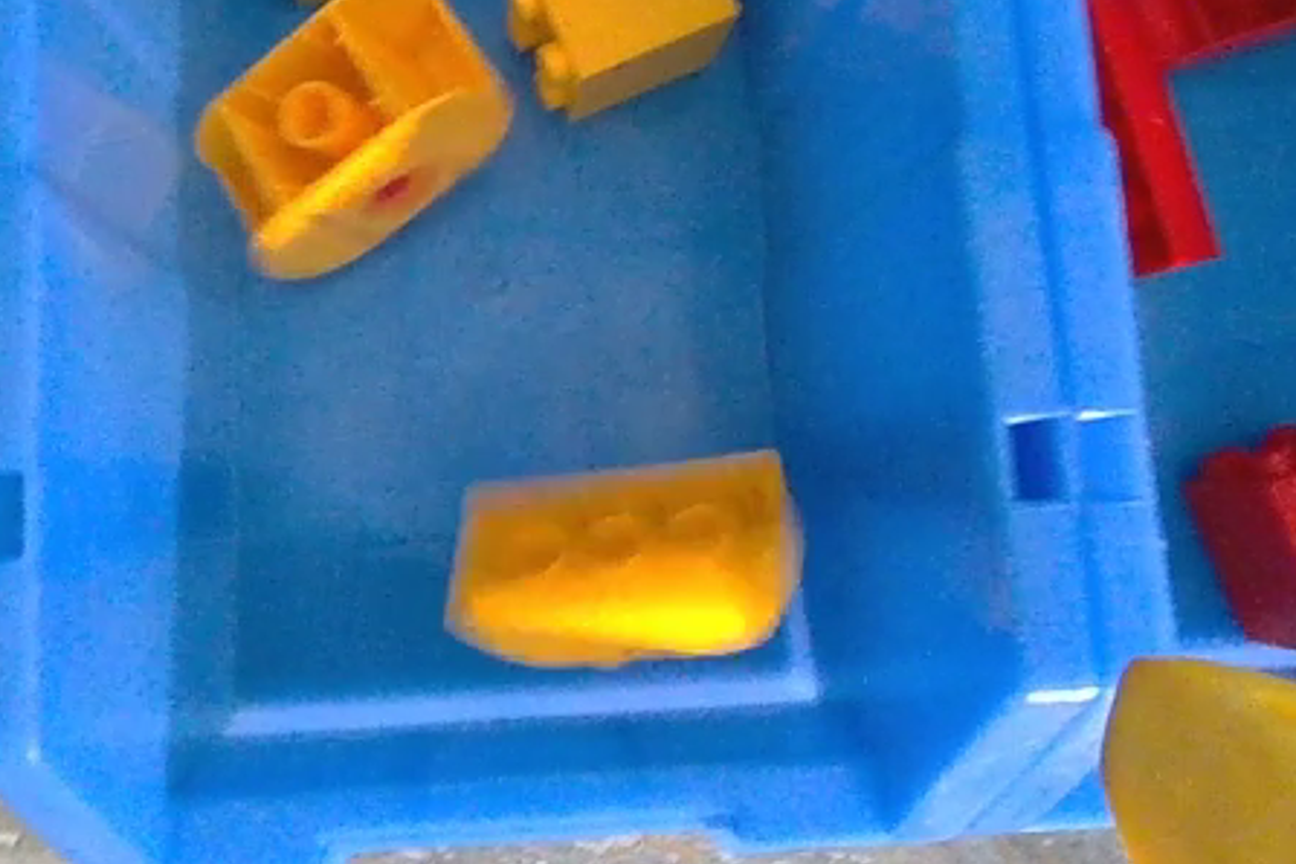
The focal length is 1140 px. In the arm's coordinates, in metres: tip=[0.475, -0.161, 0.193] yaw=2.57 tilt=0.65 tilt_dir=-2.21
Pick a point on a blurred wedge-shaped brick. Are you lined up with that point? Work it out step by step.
Blurred wedge-shaped brick: pixel (619, 563)
Going straight down, the gripper lands at: (503, 623)
Offset right in the image ≈ 0.020 m
Offset up in the image ≈ 0.011 m
Image right, in the arm's axes = (cos(yaw), sin(yaw)) = (cos(2.57), sin(2.57)) = (-0.841, 0.541)
Image up, in the arm's axes = (-sin(yaw), cos(yaw)) = (-0.541, -0.841)
Move = offset right * image right + offset up * image up = 0.020 * (-0.841, 0.541) + 0.011 * (-0.541, -0.841) = (-0.023, 0.002) m
New position = tip + move = (0.475, -0.161) + (-0.023, 0.002) = (0.452, -0.159) m
Distance to move = sqrt((-0.023)^2 + 0.002^2) = 0.023 m
Lined up (within 0.02 m)? 0.023 >= 0.02, so no
